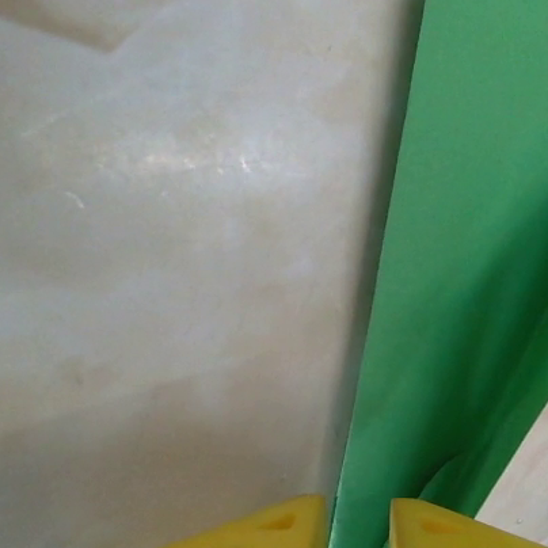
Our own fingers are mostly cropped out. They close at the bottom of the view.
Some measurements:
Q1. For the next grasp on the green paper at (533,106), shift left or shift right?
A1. Right.

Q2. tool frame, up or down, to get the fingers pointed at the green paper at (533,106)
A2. Up.

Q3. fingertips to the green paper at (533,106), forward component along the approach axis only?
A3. Approximately 4.9 centimeters.

